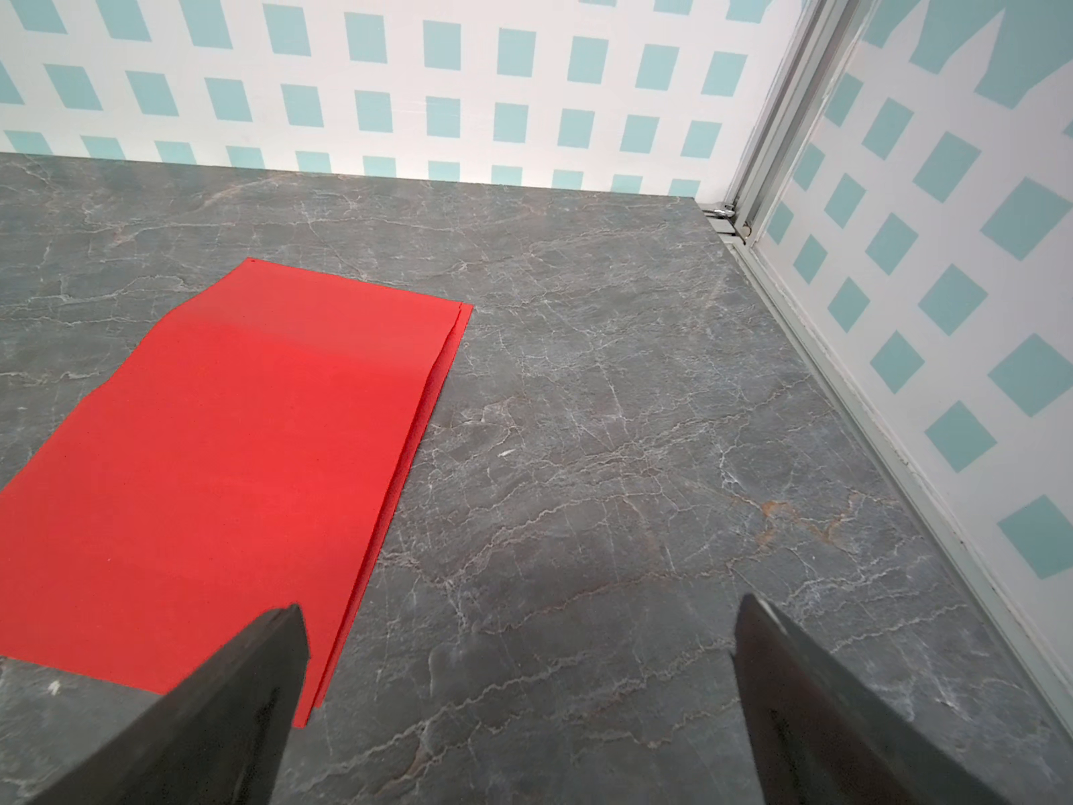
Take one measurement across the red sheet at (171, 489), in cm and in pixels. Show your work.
Real size ≈ 23.0 cm
Edges: (100, 678), (259, 261)
Size in the image = √((259 − 100)² + (678 − 261)²) = 446 px
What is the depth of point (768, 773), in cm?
8.2
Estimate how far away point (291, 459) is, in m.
0.210
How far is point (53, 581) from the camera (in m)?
0.168
